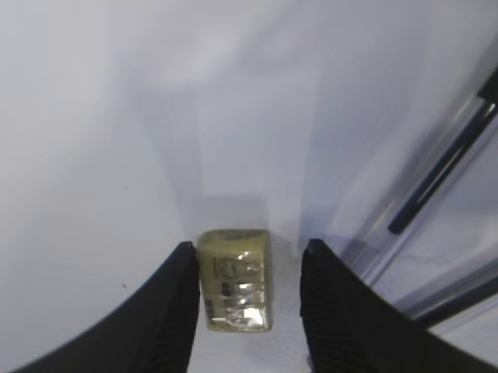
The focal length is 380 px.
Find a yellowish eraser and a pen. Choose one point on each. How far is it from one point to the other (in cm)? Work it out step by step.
Yellowish eraser: at (234, 281), depth ≈ 12.0 cm
Pen: at (440, 176), depth ≈ 11.1 cm
Difference across the image ≈ 6.8 cm
Depth difference = 12.0 - 11.1 = 0.9 cm
Straight-line distance = √(difference across the image² + depth difference²) = √(6.8² + 0.9²) = 6.9 cm
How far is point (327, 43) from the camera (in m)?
0.102
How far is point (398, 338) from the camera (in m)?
0.069
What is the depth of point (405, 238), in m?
0.120
